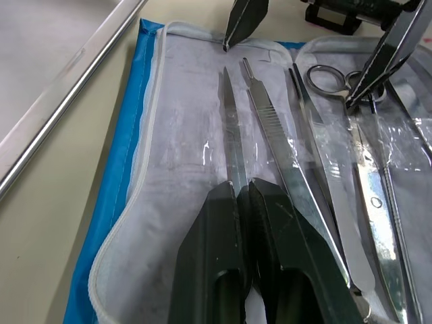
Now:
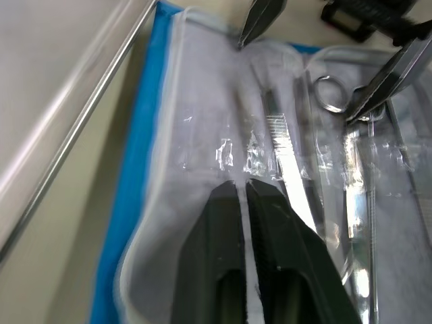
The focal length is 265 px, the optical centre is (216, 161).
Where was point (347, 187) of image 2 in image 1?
[356, 165]
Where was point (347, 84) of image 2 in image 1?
[341, 71]
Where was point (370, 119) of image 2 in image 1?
[370, 100]
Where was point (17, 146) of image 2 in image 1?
out of view
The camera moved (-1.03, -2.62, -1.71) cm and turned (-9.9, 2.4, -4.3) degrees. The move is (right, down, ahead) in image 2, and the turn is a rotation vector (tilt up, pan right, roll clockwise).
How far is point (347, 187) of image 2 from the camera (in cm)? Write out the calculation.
In image 1: (356, 165)
Lens distortion: small
Corrected for the turn = (356, 165) rotated by (9.9, -2.4, 4.3) degrees = (344, 129)
Disparity in y = 129 − 187 = -58 px
Pixels from centre = 129 − 161 = -32 px
Depth = (focal length × move down − pixels from centre × move ahead) / disparity = (265 × (-2.62) − (-32) × (-1.71)) / (-58) = (-694.3 − 54.72) / (-58) = -749.02 / (-58) = 12.9 cm
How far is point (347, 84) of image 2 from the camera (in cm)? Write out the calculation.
In image 1: (341, 71)
Lens distortion: small
Corrected for the turn = (341, 71) rotated by (9.9, -2.4, 4.3) degrees = (345, 29)
Disparity in y = 29 − 84 = -55 px
Pixels from centre = 29 − 161 = -132 px
Depth = (focal length × move down − pixels from centre × move ahead) / disparity = (265 × (-2.62) − (-132) × (-1.71)) / (-55) = (-694.3 − 225.72) / (-55) = -920.02 / (-55) = 16.7 cm
